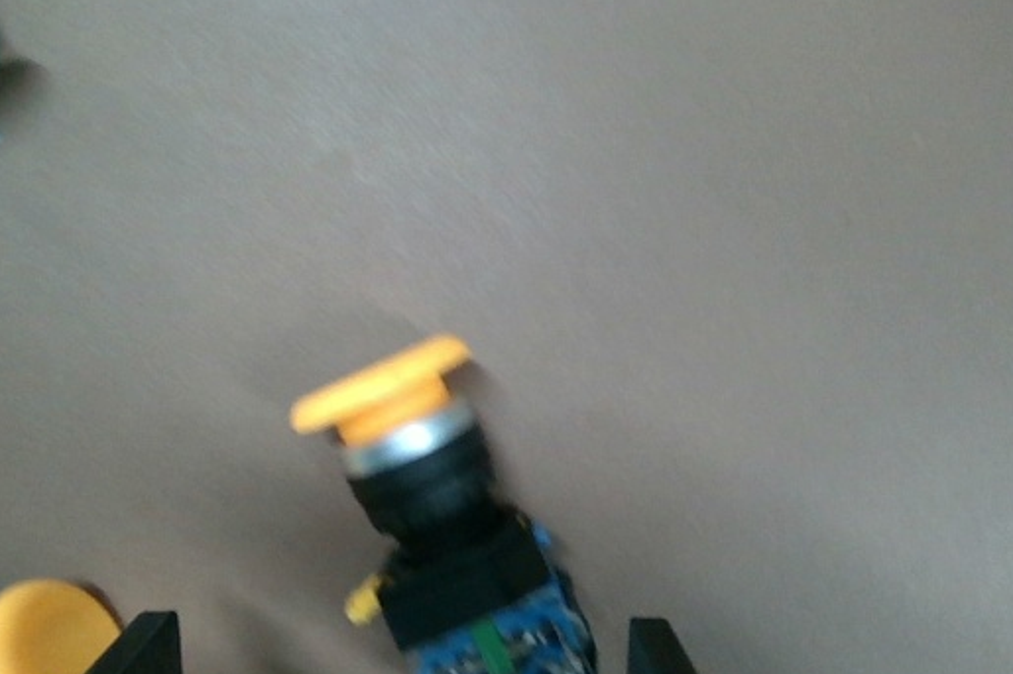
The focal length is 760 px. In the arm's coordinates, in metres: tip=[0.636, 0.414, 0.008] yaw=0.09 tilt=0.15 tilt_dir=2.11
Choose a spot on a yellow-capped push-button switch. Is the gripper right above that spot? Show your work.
Yellow-capped push-button switch: at (398, 392)
Where the gripper would land: (411, 633)
Offset right in the picture ≈ 0.002 m
Offset up in the picture ≈ 0.052 m
Picture right, in the arm's axes = (cos(yaw), sin(yaw)) = (cos(0.09), sin(0.09)) = (0.996, 0.090)
Picture up, in the arm's axes = (-sin(yaw), cos(yaw)) = (-0.090, 0.996)
Move = offset right × picture right + offset up × picture up = 0.002 × (0.996, 0.090) + 0.052 × (-0.090, 0.996) = (-0.003, 0.052) m
Goal = tip + move = (0.636, 0.414) + (-0.003, 0.052) = (0.633, 0.466) m
Distance to move = √((-0.003)² + 0.052²) = 0.052 m
Lined up (within 0.02 m)? 0.052 ≥ 0.02, so no
